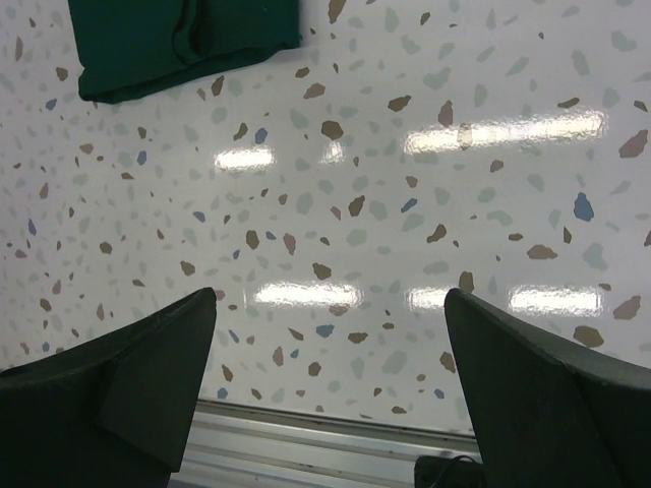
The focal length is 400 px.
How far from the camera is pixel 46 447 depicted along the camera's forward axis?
6.3 cm

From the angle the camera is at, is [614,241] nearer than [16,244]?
Yes

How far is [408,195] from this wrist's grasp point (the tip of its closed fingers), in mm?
210

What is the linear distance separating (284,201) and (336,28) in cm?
15.7

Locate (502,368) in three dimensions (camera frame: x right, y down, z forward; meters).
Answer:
(0.042, 0.030, 0.100)

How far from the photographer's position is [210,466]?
0.45 m

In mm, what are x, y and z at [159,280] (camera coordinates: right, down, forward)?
(-192, 33, 440)

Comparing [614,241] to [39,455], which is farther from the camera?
[614,241]

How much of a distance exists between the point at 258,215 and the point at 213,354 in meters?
0.16

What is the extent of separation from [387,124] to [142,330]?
0.28 m

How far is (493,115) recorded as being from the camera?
310mm

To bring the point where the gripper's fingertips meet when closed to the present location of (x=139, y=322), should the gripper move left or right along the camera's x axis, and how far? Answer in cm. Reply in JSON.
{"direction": "left", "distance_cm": 5.1}

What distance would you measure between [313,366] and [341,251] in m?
0.12

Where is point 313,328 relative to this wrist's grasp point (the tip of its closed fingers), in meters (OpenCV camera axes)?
(-0.018, 0.057, 0.235)

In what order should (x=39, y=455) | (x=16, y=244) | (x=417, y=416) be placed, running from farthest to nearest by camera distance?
(x=16, y=244) > (x=417, y=416) > (x=39, y=455)

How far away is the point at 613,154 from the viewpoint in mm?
287

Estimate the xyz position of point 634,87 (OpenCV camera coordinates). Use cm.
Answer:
(21.1, -11.4, 27.8)

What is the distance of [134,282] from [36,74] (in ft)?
0.89

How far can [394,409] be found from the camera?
1.204ft

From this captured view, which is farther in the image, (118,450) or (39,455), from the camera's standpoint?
(118,450)

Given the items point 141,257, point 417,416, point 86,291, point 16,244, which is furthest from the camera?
point 16,244

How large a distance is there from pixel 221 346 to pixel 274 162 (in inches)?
7.89

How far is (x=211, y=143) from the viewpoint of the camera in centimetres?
39.6

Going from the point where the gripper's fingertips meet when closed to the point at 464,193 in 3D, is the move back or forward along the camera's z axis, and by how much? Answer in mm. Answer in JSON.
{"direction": "forward", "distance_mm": 175}

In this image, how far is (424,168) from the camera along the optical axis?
0.33 meters

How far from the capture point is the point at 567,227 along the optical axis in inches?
11.91

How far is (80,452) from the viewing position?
71 mm
